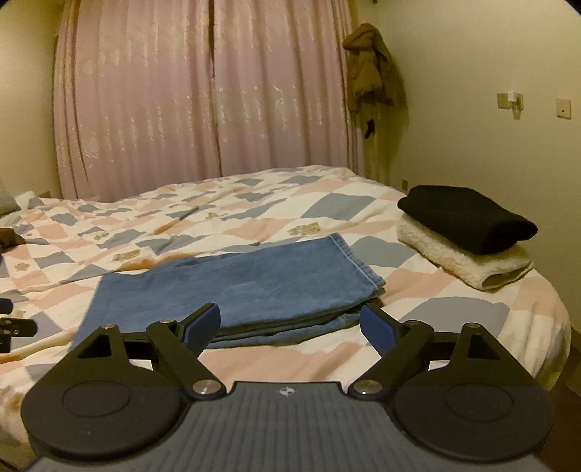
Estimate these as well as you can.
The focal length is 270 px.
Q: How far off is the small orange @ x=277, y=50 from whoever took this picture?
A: I can't spot any small orange.
Q: Could you work out the distance between the point at x=173, y=265 and the point at x=187, y=446?
A: 47 centimeters
Q: From where this photo was taken, how far away is the jeans @ x=236, y=287?
A: 40 centimeters
Q: Locate the brown coat with one point.
A: x=370, y=69
Q: Not the pixel distance, the real one: how far is the point at x=276, y=220 from the bed @ x=472, y=316?
A: 56 centimeters
